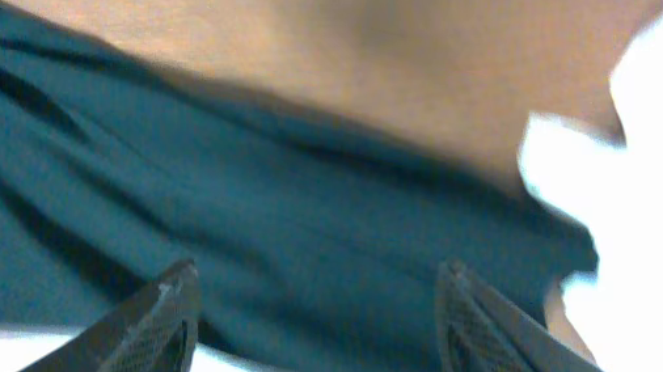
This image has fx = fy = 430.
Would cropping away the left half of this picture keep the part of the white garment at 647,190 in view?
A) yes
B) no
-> A
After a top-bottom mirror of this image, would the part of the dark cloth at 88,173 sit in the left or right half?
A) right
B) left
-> B
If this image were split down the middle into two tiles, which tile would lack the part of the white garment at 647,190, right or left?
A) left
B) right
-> A
